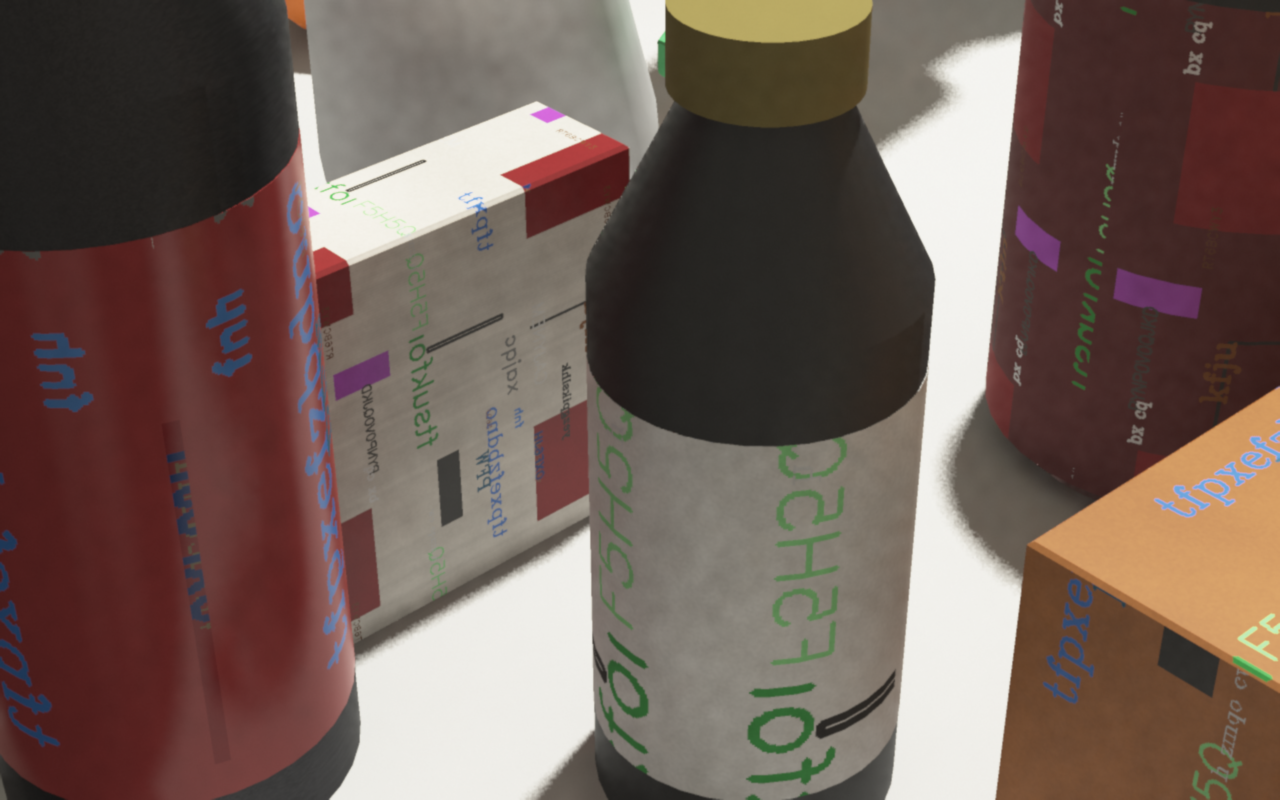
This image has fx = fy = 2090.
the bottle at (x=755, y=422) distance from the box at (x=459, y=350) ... 10.1 centimetres.
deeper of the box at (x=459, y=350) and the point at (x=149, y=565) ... The box at (x=459, y=350).
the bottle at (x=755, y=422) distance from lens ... 31.0 centimetres.
